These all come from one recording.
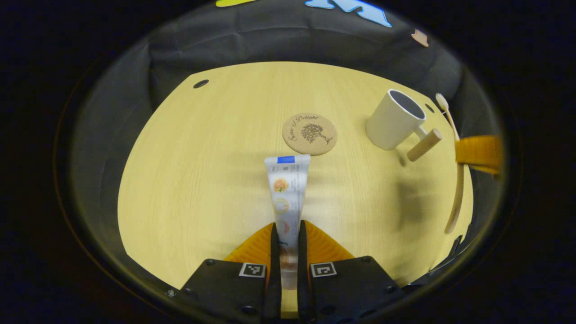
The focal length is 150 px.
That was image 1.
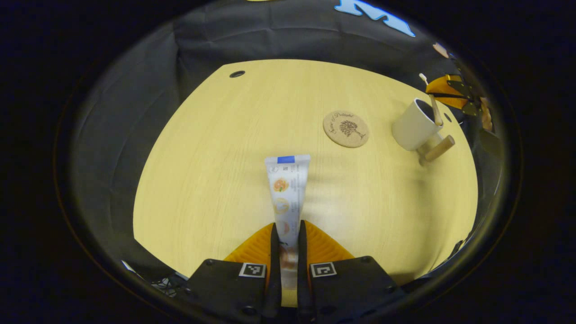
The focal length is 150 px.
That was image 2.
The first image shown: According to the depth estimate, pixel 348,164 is 0.230 m from the camera.
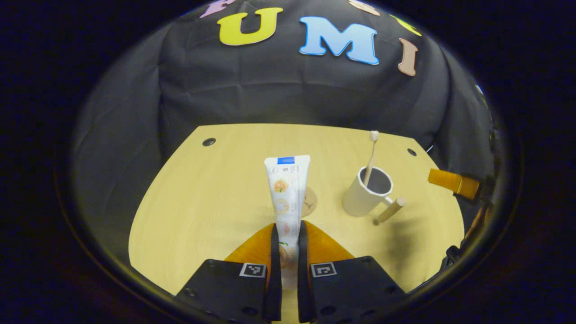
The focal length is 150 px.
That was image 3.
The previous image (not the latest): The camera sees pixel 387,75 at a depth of 0.485 m.
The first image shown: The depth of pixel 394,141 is 0.206 m.
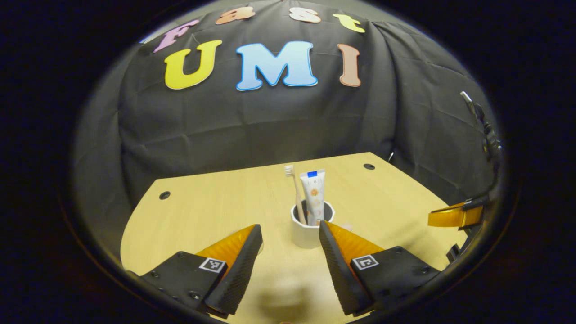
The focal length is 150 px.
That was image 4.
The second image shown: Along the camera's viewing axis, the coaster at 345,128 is 0.282 m out.
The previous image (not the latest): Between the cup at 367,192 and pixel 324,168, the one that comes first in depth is the cup at 367,192.
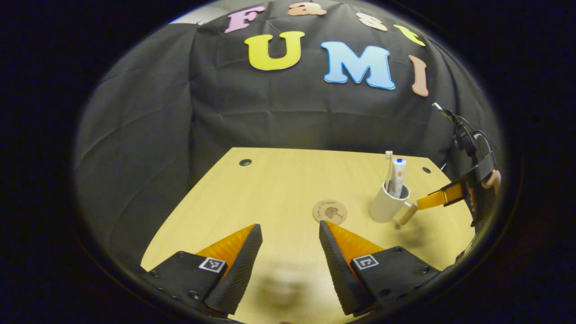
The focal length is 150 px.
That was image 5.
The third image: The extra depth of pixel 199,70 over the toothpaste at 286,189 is 0.407 m.
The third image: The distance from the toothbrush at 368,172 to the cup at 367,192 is 0.052 m.
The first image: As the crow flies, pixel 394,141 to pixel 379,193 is 0.110 m.
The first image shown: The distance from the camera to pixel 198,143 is 0.246 m.
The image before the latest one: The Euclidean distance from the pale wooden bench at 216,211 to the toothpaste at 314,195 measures 0.313 m.
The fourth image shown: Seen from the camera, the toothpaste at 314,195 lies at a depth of 0.230 m.
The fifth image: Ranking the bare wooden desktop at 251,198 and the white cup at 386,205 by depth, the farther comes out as the bare wooden desktop.
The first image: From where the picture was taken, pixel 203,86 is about 0.360 m away.
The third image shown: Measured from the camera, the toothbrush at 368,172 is 0.261 m away.
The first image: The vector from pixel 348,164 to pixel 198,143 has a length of 0.285 m.
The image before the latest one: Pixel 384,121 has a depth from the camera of 0.795 m.
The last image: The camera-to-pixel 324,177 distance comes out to 0.523 m.
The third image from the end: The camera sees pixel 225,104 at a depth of 0.683 m.
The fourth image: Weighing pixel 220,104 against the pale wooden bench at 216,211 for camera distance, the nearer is the pale wooden bench at 216,211.
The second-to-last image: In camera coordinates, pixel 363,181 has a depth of 0.504 m.
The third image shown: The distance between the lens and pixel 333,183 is 0.387 m.
